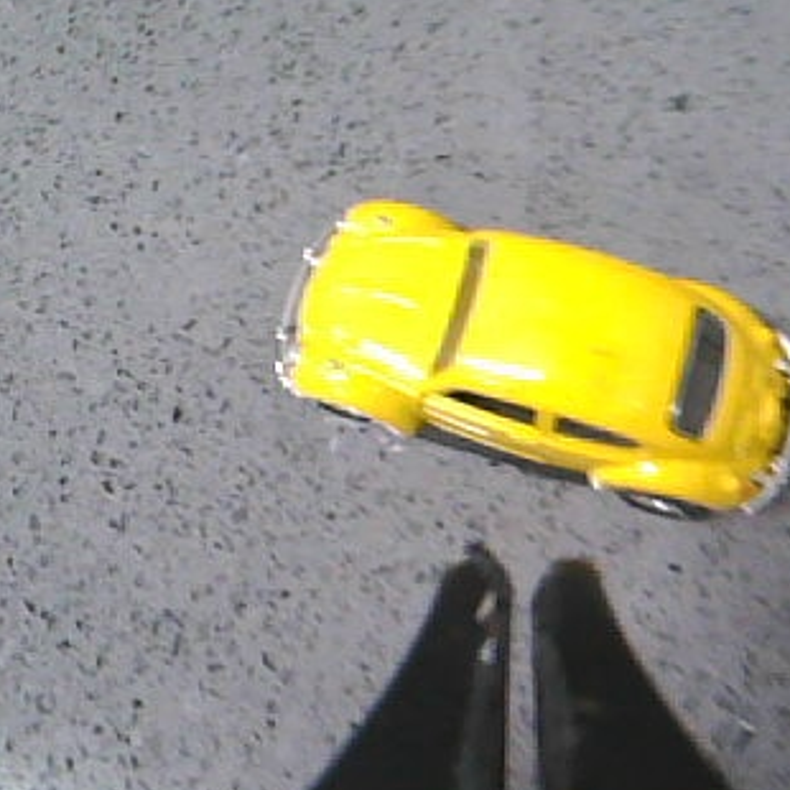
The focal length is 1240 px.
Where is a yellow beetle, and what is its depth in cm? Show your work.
Location: (610, 370)
Edges: (516, 456), (582, 247)
Span in the image = √((582 - 516)² + (456 - 247)²) = 219 px
Physical span ≈ 4.6 cm
Depth = focal length × physical span / span in the image = 1240 × 4.6 / 219 = 26.0 cm
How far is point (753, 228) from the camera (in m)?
0.29
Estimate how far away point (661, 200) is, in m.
0.30
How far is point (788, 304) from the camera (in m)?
0.29
